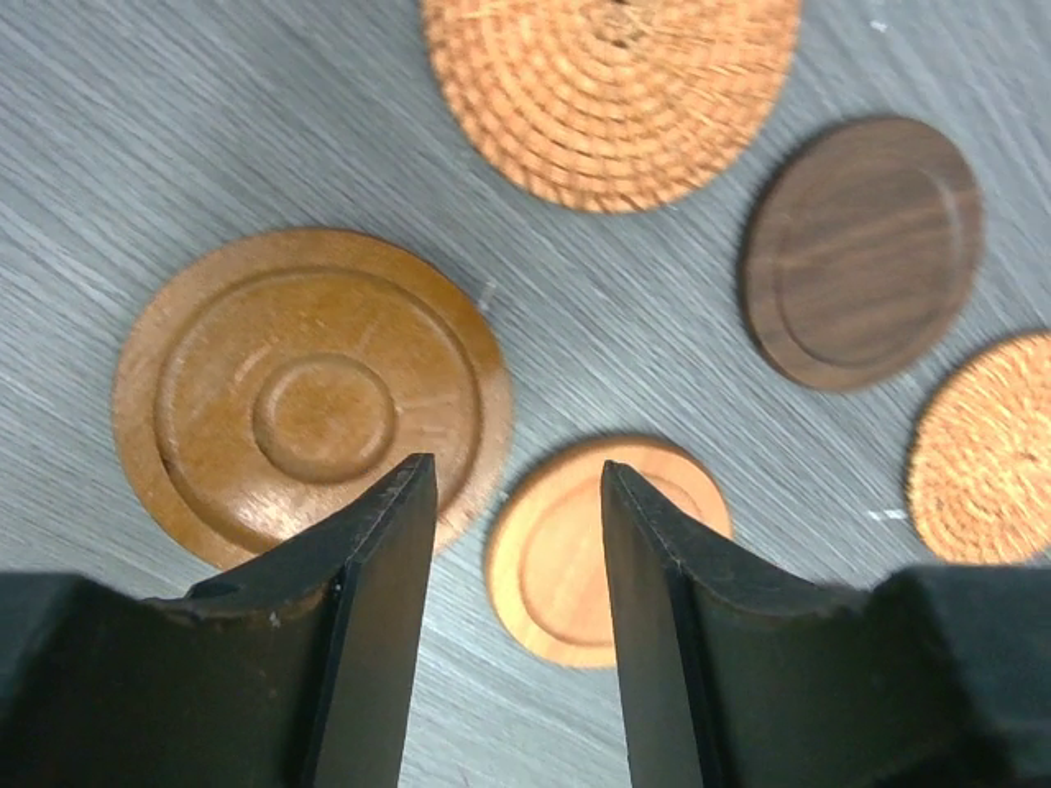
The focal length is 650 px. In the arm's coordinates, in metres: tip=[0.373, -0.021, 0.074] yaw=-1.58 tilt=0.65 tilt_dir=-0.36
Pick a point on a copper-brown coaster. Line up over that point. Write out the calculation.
Copper-brown coaster: at (608, 105)
Going straight down, the gripper lands at: (477, 411)
Error right in the image ≈ 0.038 m
Error up in the image ≈ 0.086 m
Image right, in the arm's axes = (cos(yaw), sin(yaw)) = (cos(-1.58), sin(-1.58)) = (-0.009, -1.000)
Image up, in the arm's axes = (-sin(yaw), cos(yaw)) = (1.000, -0.009)
Move = error right · image right + error up · image up = 0.038 · (-0.009, -1.000) + 0.086 · (1.000, -0.009) = (0.086, -0.039) m
Target = tip + move = (0.373, -0.021) + (0.086, -0.039) = (0.459, -0.060) m
Distance to move = √(0.086² + (-0.039)²) = 0.094 m
Lined up before the move (within 0.02 m)? 0.094 ≥ 0.02, so no
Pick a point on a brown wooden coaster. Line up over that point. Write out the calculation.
Brown wooden coaster: at (307, 357)
Going straight down, the gripper lands at: (477, 411)
Error right in the image ≈ -0.047 m
Error up in the image ≈ 0.018 m
Image right, in the arm's axes = (cos(yaw), sin(yaw)) = (cos(-1.58), sin(-1.58)) = (-0.009, -1.000)
Image up, in the arm's axes = (-sin(yaw), cos(yaw)) = (1.000, -0.009)
Move = error right · image right + error up · image up = -0.047 · (-0.009, -1.000) + 0.018 · (1.000, -0.009) = (0.018, 0.047) m
Target = tip + move = (0.373, -0.021) + (0.018, 0.047) = (0.391, 0.026) m
Distance to move = √(0.018² + 0.047²) = 0.050 m
Lined up before the move (within 0.02 m)? 0.050 ≥ 0.02, so no
